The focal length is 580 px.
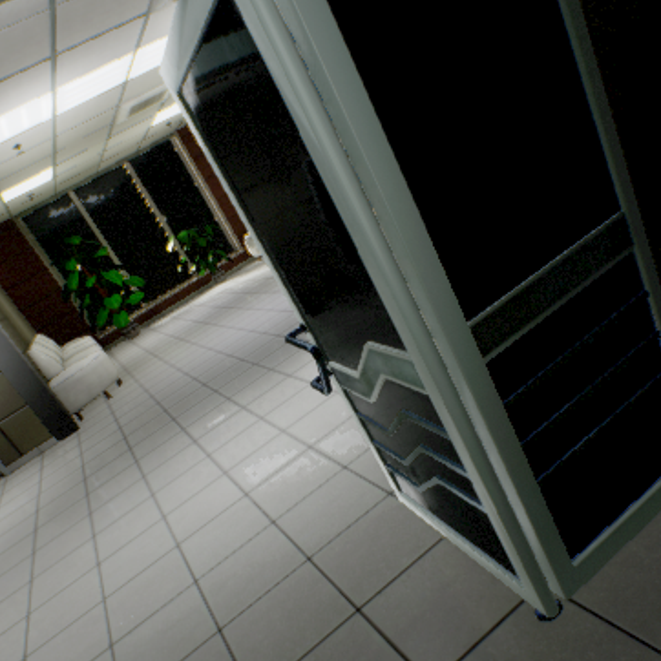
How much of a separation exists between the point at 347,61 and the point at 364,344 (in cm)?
82

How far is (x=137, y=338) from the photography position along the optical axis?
12668 millimetres

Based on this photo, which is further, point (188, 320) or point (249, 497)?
point (188, 320)

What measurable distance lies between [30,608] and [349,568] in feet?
7.96

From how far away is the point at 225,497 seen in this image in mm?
3606

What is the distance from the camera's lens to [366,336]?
182 cm

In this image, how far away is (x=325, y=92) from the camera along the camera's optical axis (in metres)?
1.37

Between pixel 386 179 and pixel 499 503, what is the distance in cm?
91

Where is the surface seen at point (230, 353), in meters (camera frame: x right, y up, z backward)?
(-1.21, -0.32, -7.11)

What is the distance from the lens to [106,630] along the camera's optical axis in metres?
2.86

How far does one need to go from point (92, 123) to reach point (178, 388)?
4433 millimetres

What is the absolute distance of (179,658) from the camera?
2.38 meters

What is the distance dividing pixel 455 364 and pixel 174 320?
1138 cm

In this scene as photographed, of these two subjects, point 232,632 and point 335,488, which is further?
point 335,488

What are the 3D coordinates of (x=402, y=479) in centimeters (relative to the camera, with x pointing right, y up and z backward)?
(30, -63, -239)

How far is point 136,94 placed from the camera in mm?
8726

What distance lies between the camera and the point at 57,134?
8375 millimetres

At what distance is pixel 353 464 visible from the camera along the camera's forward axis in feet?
10.5

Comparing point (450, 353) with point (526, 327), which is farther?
point (526, 327)

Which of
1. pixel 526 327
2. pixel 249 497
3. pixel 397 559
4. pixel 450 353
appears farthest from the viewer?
pixel 249 497

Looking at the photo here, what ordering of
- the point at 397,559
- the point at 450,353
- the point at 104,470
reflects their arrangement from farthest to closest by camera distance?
the point at 104,470 > the point at 397,559 > the point at 450,353

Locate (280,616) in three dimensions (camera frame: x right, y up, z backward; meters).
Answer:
(-0.21, -1.21, -2.32)

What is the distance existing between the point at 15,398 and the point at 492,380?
7180mm
